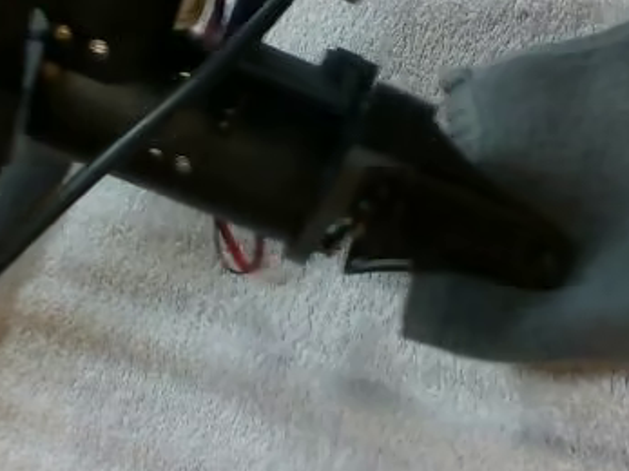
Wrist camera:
### Find the real distance, not the image one, between point (x=586, y=138) and point (x=169, y=214). Measure in cm.
20.1 cm

### Estimate depth: point (x=104, y=250). Measure in cm.
52.9 cm

### Looking at this photo, what's the depth of point (x=124, y=250) in cm?
52.3 cm

### What distance separates point (x=586, y=138) from the camera in cm?
40.8 cm

### Give me the range from the camera to point (x=303, y=134). Measure in cm.
31.7 cm

